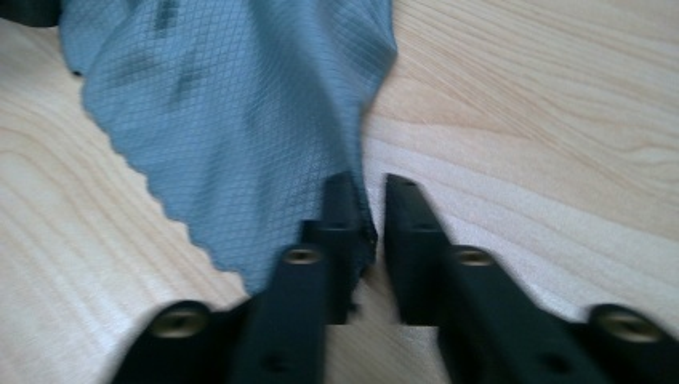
| direct distance the point at (250, 87)–the point at (66, 191) (cm) | 7.9 |
| distance between the point at (58, 298) and the point at (412, 228) (cm) | 11.7 |
| how much farther the point at (620, 16) is than the point at (250, 87) (cm) | 3.4 |
